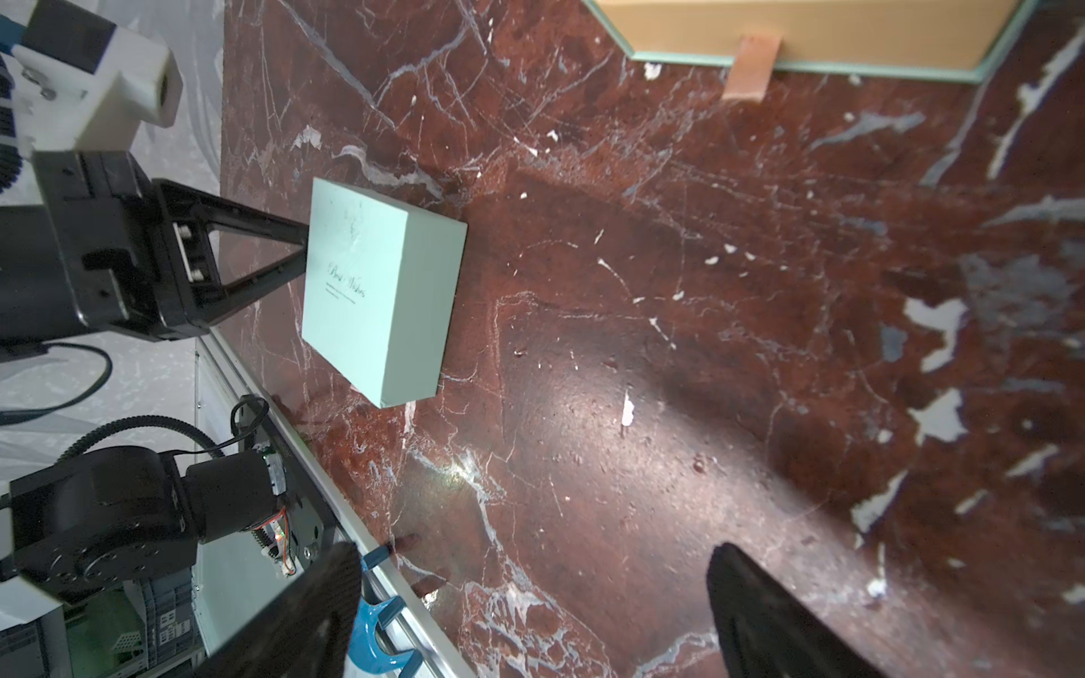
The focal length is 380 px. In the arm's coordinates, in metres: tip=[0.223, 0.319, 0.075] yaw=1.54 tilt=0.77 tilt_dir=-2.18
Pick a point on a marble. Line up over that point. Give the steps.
Marble: pixel (766, 333)
Spot straight below the gripper: (640, 472)
Gap right in the image ≈ 0.039 m
Gap up in the image ≈ 0.051 m
Image right, in the arm's axes = (cos(yaw), sin(yaw)) = (cos(1.54), sin(1.54)) = (0.031, 1.000)
Image up, in the arm's axes = (-sin(yaw), cos(yaw)) = (-1.000, 0.031)
Move = gap right · image right + gap up · image up = 0.039 · (0.031, 1.000) + 0.051 · (-1.000, 0.031) = (-0.050, 0.041) m
New position = tip + move = (0.223, 0.319) + (-0.050, 0.041) = (0.173, 0.360) m
Length of the move = √((-0.050)² + 0.041²) = 0.065 m
Lined up already (within 0.02 m)? 0.065 ≥ 0.02, so no
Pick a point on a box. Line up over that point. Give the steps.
Box: pixel (386, 250)
Spot straight below the gripper: (640, 472)
Gap right in the image ≈ -0.109 m
Gap up in the image ≈ 0.084 m
Image right, in the arm's axes = (cos(yaw), sin(yaw)) = (cos(1.54), sin(1.54)) = (0.031, 1.000)
Image up, in the arm's axes = (-sin(yaw), cos(yaw)) = (-1.000, 0.031)
Move = gap right · image right + gap up · image up = -0.109 · (0.031, 1.000) + 0.084 · (-1.000, 0.031) = (-0.087, -0.106) m
New position = tip + move = (0.223, 0.319) + (-0.087, -0.106) = (0.136, 0.213) m
Length of the move = √((-0.087)² + (-0.106)²) = 0.137 m
Lined up already (within 0.02 m)? 0.137 ≥ 0.02, so no
